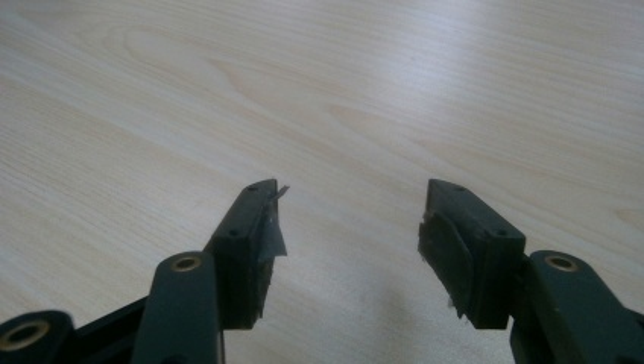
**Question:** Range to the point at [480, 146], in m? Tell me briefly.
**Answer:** The point at [480, 146] appears at a camera distance of 0.173 m.

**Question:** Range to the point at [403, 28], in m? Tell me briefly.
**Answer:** The point at [403, 28] appears at a camera distance of 0.228 m.

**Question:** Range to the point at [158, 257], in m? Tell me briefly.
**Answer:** The point at [158, 257] appears at a camera distance of 0.136 m.

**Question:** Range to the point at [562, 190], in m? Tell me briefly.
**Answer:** The point at [562, 190] appears at a camera distance of 0.159 m.

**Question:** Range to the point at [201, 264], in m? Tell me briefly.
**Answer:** The point at [201, 264] appears at a camera distance of 0.065 m.

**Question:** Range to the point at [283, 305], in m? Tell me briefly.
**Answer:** The point at [283, 305] appears at a camera distance of 0.127 m.

